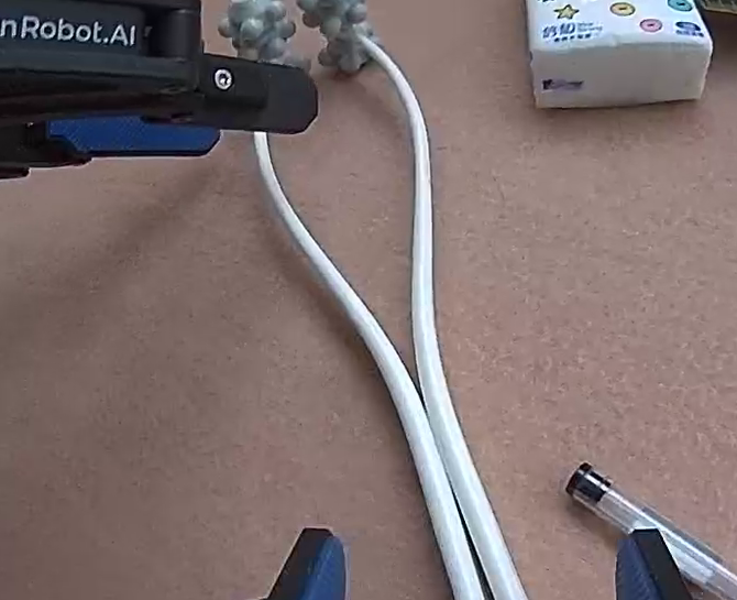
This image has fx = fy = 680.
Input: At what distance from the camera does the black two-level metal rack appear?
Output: Not in frame.
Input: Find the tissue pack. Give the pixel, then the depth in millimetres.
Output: (611,12), 180 mm
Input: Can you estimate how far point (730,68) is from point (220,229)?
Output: 176 mm.
